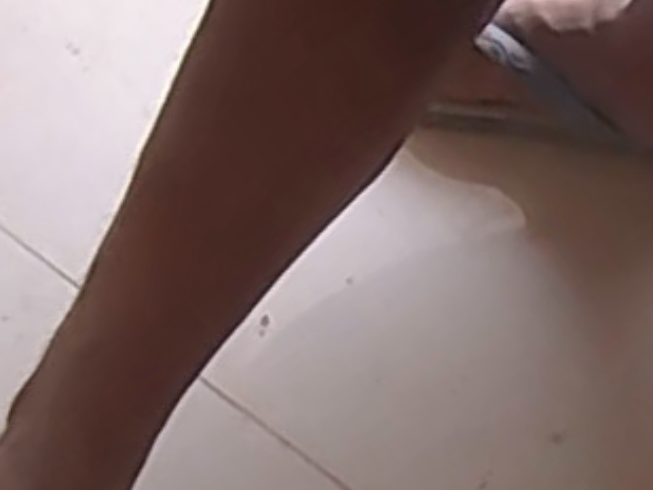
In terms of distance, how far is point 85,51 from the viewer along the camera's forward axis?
25.13 inches

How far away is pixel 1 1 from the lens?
0.662m

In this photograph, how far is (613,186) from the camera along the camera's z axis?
63.5cm

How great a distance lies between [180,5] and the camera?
0.660 meters

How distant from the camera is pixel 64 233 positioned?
57.3cm

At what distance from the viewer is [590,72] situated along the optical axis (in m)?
0.592

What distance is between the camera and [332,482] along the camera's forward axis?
0.522m

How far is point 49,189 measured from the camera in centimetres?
58.6
